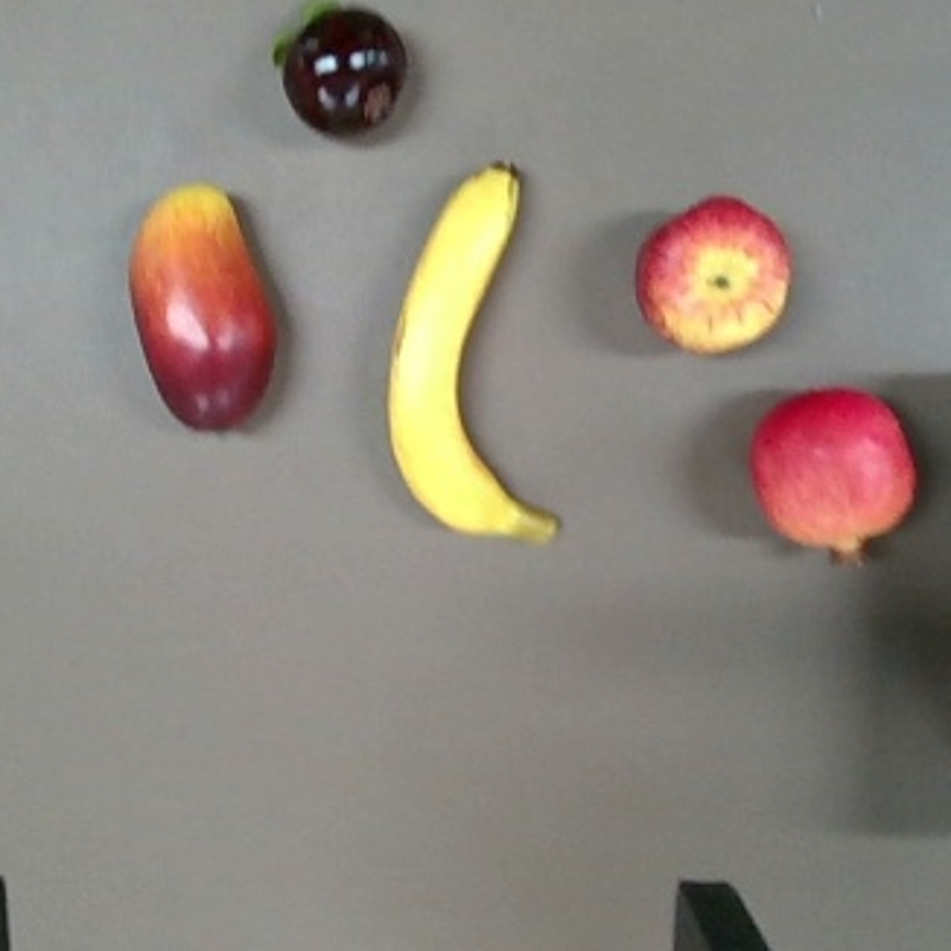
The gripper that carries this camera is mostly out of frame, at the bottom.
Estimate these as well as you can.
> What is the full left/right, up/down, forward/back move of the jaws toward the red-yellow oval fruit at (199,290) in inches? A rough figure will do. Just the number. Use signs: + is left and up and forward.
4, 5, 16
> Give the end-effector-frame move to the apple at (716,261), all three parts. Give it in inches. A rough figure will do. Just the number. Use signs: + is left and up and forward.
-6, 6, 14
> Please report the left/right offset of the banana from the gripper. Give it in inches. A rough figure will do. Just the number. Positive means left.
-1
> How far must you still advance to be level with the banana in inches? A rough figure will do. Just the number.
16
